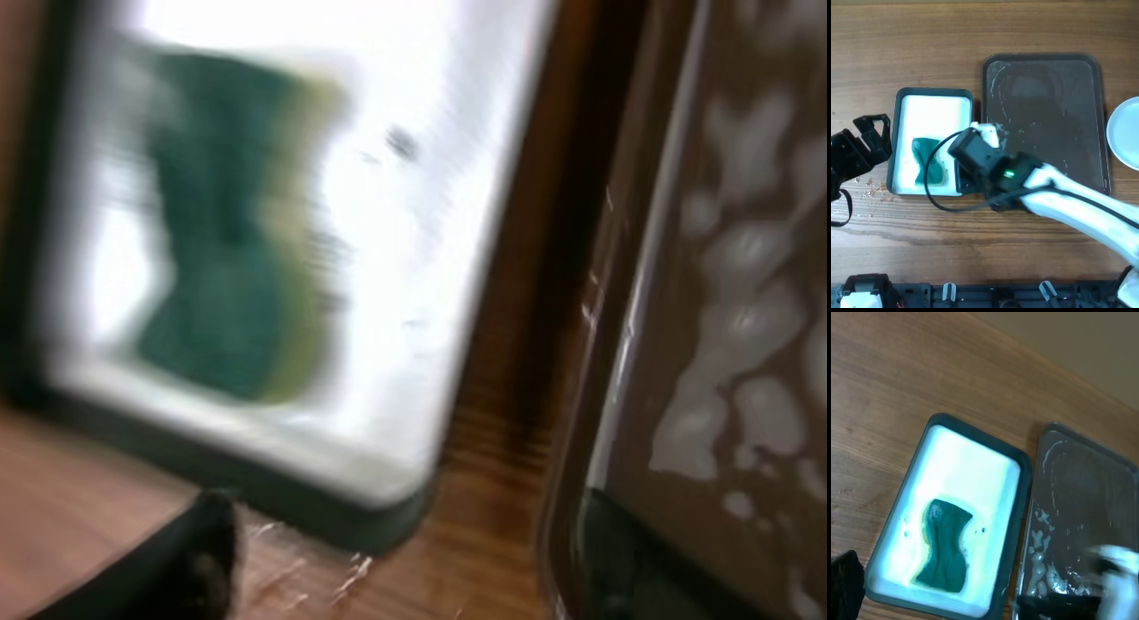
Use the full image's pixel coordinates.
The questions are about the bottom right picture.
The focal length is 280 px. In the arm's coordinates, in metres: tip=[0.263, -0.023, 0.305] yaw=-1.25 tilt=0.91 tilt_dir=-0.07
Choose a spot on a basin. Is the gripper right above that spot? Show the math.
Basin: pixel (983, 458)
Spot straight below the gripper: (893, 569)
Offset right in the image: about 0.119 m
Offset up in the image: about 0.178 m
Image right, in the arm's axes = (cos(yaw), sin(yaw)) = (cos(-1.25), sin(-1.25)) = (0.315, -0.949)
Image up, in the arm's axes = (-sin(yaw), cos(yaw)) = (0.949, 0.315)
Move = offset right * image right + offset up * image up = 0.119 * (0.315, -0.949) + 0.178 * (0.949, 0.315) = (0.206, -0.057) m
New position = tip + move = (0.263, -0.023) + (0.206, -0.057) = (0.469, -0.080) m
Distance to move = sqrt(0.206^2 + (-0.057)^2) = 0.214 m
Lined up (within 0.02 m)? 0.214 >= 0.02, so no
